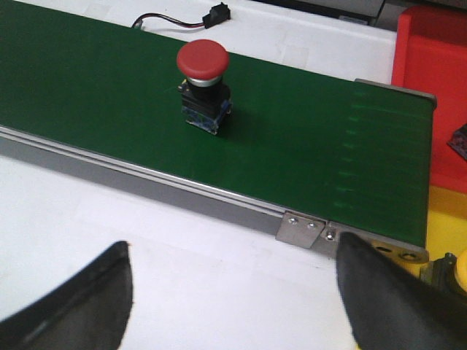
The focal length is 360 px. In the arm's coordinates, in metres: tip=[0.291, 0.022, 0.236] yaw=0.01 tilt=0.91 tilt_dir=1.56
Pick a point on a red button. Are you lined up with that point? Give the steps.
Red button: at (201, 58)
Spot straight below the gripper: (232, 341)
Gap right in the image ≈ -0.022 m
Gap up in the image ≈ 0.167 m
Image right, in the arm's axes = (cos(yaw), sin(yaw)) = (cos(0.01), sin(0.01)) = (1.000, 0.010)
Image up, in the arm's axes = (-sin(yaw), cos(yaw)) = (-0.010, 1.000)
Move = gap right × image right + gap up × image up = -0.022 × (1.000, 0.010) + 0.167 × (-0.010, 1.000) = (-0.024, 0.167) m
New position = tip + move = (0.291, 0.022) + (-0.024, 0.167) = (0.267, 0.189) m
Distance to move = √((-0.024)² + 0.167²) = 0.169 m
Lined up (within 0.02 m)? 0.169 ≥ 0.02, so no
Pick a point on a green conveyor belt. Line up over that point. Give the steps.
Green conveyor belt: at (326, 147)
Spot straight below the gripper: (232, 341)
Gap right in the image ≈ 0.083 m
Gap up in the image ≈ 0.146 m
Image right, in the arm's axes = (cos(yaw), sin(yaw)) = (cos(0.01), sin(0.01)) = (1.000, 0.010)
Image up, in the arm's axes = (-sin(yaw), cos(yaw)) = (-0.010, 1.000)
Move = gap right × image right + gap up × image up = 0.083 × (1.000, 0.010) + 0.146 × (-0.010, 1.000) = (0.082, 0.147) m
New position = tip + move = (0.291, 0.022) + (0.082, 0.147) = (0.373, 0.169) m
Distance to move = √(0.082² + 0.147²) = 0.168 m
Lined up before moving (within 0.02 m)? 0.168 ≥ 0.02, so no
